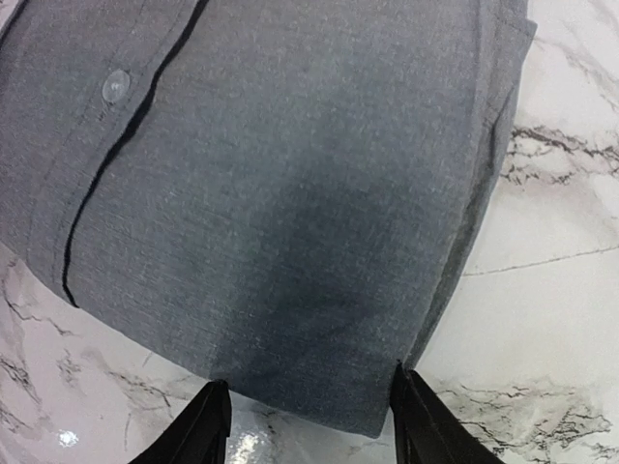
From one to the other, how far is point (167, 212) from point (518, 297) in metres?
0.119

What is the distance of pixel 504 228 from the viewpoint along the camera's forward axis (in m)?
0.102

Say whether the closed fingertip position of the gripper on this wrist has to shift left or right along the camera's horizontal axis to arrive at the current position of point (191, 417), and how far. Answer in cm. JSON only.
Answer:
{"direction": "left", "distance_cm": 2.8}

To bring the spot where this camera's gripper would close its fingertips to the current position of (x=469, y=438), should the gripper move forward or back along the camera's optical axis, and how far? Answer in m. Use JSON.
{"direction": "back", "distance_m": 0.035}

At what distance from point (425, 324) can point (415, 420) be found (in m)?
0.032

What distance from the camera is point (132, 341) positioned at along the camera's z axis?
0.371ft

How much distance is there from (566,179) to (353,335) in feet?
0.332

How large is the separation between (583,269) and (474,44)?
0.303 feet

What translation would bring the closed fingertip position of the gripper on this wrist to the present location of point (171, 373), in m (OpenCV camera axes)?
(-0.050, 0.002, 0.017)

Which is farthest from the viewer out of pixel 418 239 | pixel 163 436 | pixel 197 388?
pixel 197 388

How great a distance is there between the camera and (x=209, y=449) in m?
0.075

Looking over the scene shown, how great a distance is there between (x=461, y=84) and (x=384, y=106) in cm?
2.6

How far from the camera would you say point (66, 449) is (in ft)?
0.375

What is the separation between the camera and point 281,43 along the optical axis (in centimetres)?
9.2

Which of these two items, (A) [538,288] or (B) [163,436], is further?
(A) [538,288]

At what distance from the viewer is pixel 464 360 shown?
10.0cm

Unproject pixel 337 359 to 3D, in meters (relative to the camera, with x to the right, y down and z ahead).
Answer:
(0.010, 0.036, 0.087)

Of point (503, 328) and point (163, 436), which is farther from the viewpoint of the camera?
point (503, 328)

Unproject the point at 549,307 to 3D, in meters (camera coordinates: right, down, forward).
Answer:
(0.092, 0.029, 0.097)

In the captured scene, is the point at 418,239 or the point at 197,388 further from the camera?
the point at 197,388

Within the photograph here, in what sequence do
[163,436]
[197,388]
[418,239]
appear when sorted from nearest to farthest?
[163,436]
[418,239]
[197,388]

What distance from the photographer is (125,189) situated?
0.300 feet

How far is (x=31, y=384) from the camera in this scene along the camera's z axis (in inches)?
4.66

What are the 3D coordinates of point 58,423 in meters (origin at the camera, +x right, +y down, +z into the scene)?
(-0.121, 0.097, 0.115)

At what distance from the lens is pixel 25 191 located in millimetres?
93

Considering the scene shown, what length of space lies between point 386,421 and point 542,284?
0.075 m

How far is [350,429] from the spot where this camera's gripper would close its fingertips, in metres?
0.018
